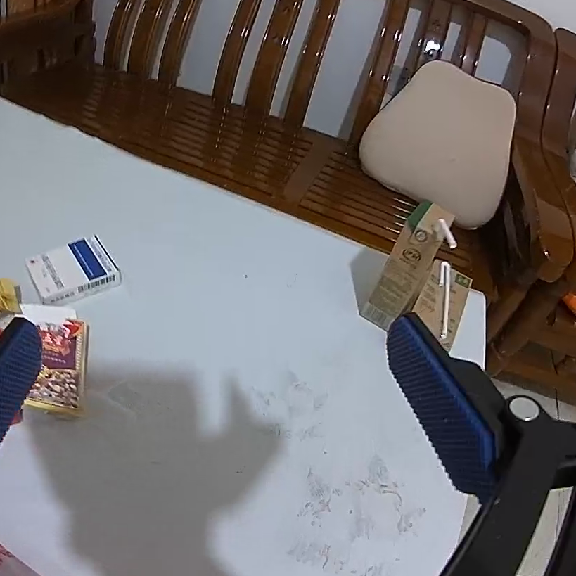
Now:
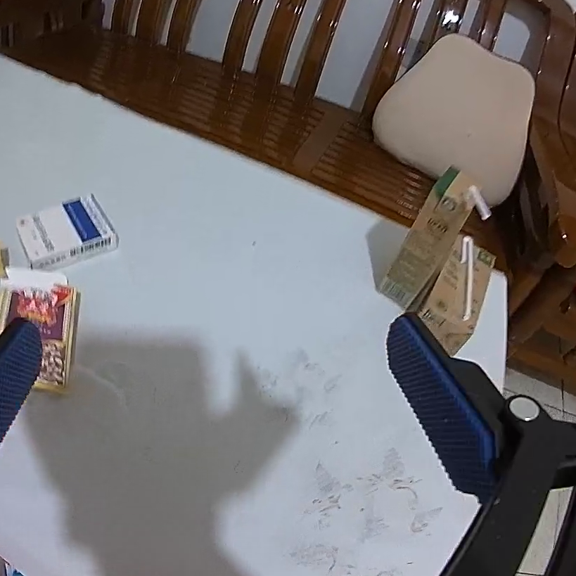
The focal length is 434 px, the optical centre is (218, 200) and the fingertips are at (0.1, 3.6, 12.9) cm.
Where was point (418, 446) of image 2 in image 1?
[404, 452]
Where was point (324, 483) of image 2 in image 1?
[315, 489]
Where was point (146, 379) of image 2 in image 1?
[154, 400]
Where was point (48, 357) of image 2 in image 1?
[64, 384]
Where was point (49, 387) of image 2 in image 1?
[64, 410]
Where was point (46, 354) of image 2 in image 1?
[61, 380]
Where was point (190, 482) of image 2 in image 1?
[190, 491]
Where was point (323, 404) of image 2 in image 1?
[312, 420]
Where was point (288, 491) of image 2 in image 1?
[285, 494]
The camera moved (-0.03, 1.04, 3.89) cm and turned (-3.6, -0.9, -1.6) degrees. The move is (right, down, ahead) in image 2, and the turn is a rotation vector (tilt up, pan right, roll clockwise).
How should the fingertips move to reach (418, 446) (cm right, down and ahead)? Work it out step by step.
In image 1: (404, 452)
Lens distortion: too large to triangulate
Estimated depth ≈ 27.5 cm
Right of the camera ≈ 15.7 cm
Down from the camera ≈ 19.4 cm
From the fingertips = (right, down, depth) - fingertips = (15.7, 19.4, 27.5) - (0.1, 3.6, 12.9) = (15.6, 15.8, 14.6) cm
Is that point where the fingertips would close? no
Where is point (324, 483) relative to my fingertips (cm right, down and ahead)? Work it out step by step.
In image 1: (315, 489)
Lens distortion: too large to triangulate
Estimated depth ≈ 25.1 cm
Right of the camera ≈ 7.4 cm
Down from the camera ≈ 19.9 cm
From the fingertips = (right, down, depth) - fingertips = (7.4, 19.9, 25.1) - (0.1, 3.6, 12.9) = (7.3, 16.3, 12.2) cm
Is that point where the fingertips would close? no
